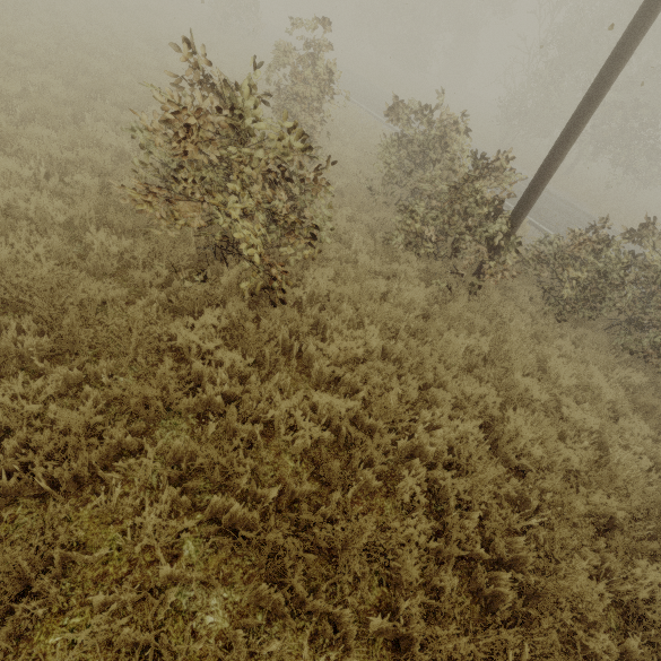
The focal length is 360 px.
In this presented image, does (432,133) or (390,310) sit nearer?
(390,310)

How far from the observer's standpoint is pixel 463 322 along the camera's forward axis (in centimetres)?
651

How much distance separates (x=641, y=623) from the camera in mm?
3851

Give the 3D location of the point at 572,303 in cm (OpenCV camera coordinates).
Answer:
(503, -58, 749)

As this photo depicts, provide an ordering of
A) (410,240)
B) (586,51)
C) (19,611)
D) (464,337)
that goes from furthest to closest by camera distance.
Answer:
(586,51)
(410,240)
(464,337)
(19,611)

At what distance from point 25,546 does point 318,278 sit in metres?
4.52

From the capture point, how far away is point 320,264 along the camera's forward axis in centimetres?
666

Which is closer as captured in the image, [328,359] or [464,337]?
[328,359]

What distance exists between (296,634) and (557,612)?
7.77 ft

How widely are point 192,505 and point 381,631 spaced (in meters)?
1.96

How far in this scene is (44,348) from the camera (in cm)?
377

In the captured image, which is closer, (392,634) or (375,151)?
(392,634)

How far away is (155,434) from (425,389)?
366cm

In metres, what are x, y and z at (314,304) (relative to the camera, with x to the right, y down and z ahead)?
(-0.26, -0.45, 6.03)

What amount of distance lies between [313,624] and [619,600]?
3377 millimetres

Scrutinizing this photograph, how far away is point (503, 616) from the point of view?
339 centimetres

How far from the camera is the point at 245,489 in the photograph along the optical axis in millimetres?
3588

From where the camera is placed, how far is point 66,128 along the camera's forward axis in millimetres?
7362

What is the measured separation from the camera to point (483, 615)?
3.61 m

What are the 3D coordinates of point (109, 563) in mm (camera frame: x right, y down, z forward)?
(-1773, 1858, 2969)

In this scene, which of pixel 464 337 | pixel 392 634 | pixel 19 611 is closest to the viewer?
pixel 19 611

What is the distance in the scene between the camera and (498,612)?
3.26m
